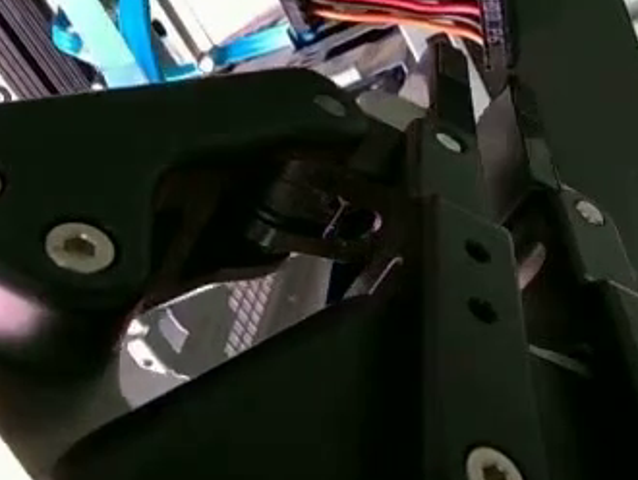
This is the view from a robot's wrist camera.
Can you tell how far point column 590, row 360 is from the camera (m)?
About 0.093 meters from the camera.
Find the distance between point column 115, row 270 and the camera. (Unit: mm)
74 millimeters from the camera.
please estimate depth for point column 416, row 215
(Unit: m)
About 0.097 meters.
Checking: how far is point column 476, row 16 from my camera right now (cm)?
15.3 centimeters.
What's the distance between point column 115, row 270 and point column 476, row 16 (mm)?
Best guess: 107 millimeters.
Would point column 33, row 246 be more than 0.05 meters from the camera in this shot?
yes
